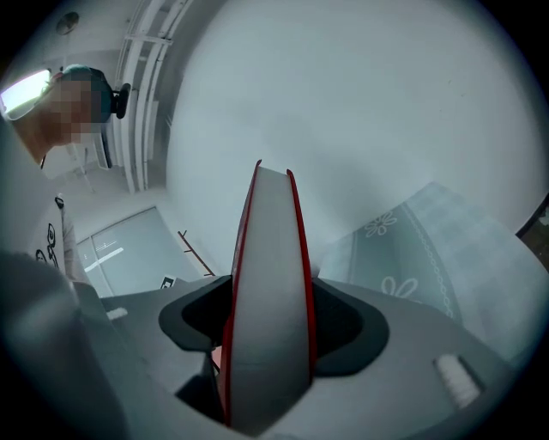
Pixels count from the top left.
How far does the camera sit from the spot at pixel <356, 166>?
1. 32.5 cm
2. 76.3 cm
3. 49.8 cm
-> 3. 49.8 cm
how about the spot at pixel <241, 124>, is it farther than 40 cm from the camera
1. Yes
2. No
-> 1. Yes
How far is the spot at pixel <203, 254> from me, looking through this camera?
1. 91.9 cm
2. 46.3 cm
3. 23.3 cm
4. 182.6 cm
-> 4. 182.6 cm
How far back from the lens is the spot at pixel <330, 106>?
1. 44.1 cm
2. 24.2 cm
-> 1. 44.1 cm
